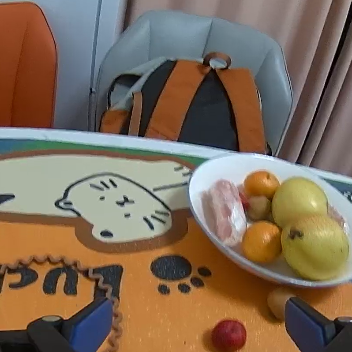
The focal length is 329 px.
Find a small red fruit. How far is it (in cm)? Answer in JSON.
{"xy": [229, 336], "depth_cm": 23.4}
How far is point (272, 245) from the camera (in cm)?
29.3
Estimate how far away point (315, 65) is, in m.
1.399
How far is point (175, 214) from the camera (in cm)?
35.6
